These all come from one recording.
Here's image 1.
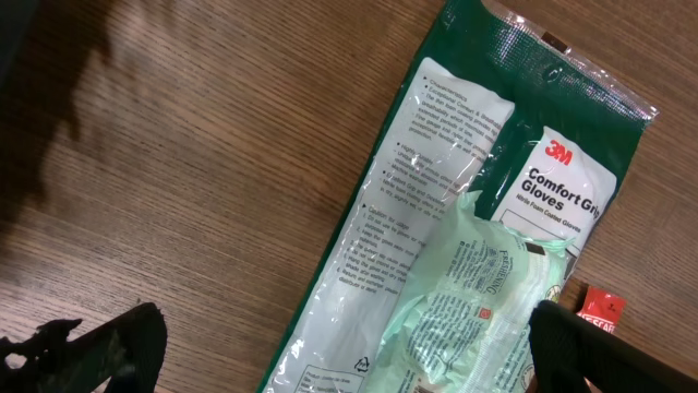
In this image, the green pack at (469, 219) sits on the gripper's right.
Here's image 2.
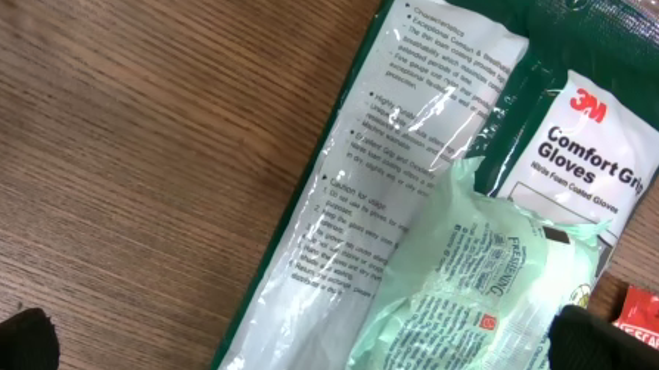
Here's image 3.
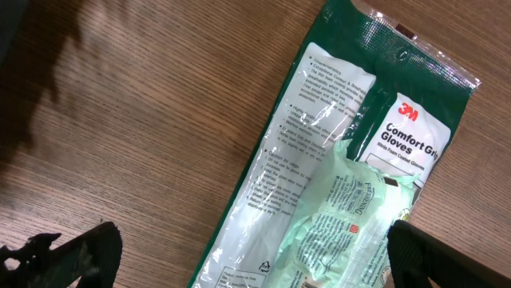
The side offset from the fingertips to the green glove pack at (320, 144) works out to 4.6 cm to the right.
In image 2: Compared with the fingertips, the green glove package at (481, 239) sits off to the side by 5.6 cm to the right.
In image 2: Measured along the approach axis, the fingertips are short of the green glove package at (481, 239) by 5.5 cm.
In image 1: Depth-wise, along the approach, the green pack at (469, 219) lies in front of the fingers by 5.7 cm.
